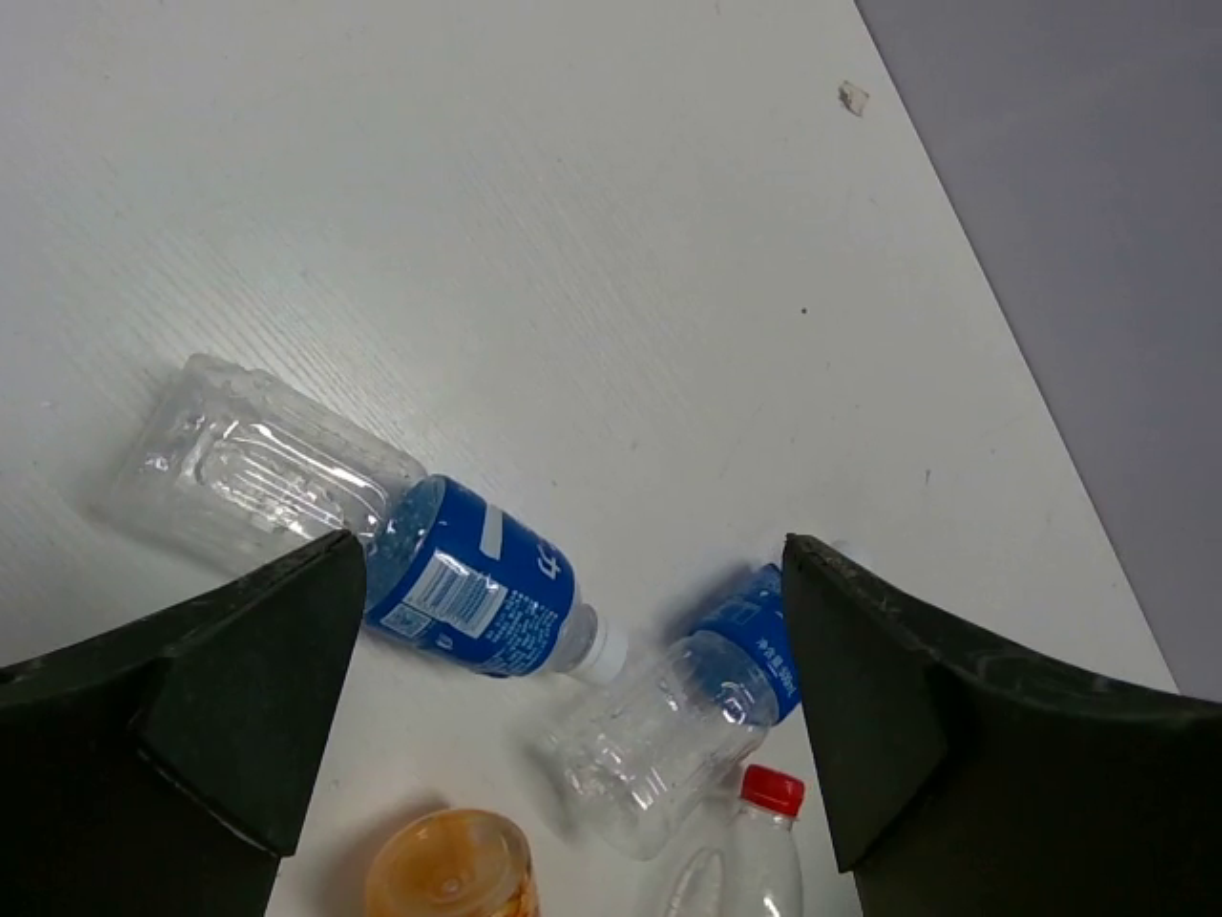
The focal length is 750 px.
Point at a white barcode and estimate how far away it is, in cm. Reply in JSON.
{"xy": [451, 593], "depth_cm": 27.2}
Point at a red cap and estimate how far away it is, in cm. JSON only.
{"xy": [774, 791], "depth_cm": 38.3}
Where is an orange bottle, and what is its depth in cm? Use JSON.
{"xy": [461, 860], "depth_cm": 28.5}
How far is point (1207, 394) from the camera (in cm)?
54.5
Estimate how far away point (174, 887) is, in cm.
8.6
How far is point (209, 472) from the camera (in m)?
0.284
